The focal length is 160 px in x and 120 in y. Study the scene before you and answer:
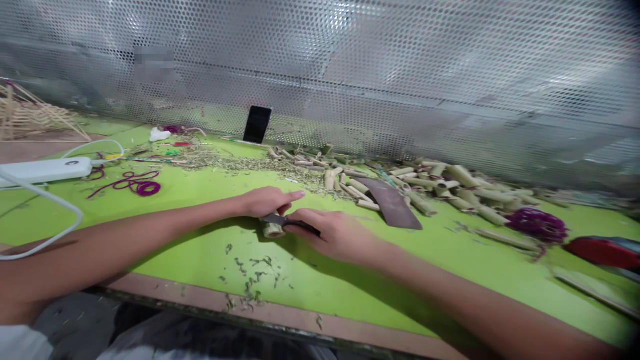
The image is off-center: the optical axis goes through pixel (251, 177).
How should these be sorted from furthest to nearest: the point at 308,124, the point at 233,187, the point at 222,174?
the point at 308,124 → the point at 222,174 → the point at 233,187

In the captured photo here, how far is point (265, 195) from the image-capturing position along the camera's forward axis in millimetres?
264

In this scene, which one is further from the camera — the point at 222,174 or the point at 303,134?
the point at 303,134

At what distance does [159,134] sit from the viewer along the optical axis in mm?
509

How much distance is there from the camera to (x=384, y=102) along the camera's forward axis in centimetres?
45.6

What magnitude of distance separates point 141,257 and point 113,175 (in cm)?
26.5

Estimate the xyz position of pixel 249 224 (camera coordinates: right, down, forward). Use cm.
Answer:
(-0.4, 11.1, 28.1)

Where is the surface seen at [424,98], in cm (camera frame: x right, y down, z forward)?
(47.1, -28.6, 43.2)

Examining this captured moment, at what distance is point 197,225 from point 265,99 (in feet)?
1.709

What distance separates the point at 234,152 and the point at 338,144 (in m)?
0.386

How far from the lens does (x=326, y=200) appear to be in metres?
0.380

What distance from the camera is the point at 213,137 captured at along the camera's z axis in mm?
613

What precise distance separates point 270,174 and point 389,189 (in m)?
0.305

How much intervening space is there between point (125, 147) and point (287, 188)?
0.469 meters

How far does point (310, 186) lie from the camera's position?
1.368 ft

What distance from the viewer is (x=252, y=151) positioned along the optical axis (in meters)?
0.547

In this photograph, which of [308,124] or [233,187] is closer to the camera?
[233,187]

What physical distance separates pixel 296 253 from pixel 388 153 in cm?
63.8

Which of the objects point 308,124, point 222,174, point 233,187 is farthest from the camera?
point 308,124

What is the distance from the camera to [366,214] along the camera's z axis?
355 mm

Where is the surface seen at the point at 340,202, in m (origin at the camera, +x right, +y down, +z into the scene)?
(0.215, 0.079, 0.382)

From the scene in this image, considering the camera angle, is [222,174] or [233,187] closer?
[233,187]

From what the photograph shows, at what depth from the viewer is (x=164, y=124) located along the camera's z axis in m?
0.637
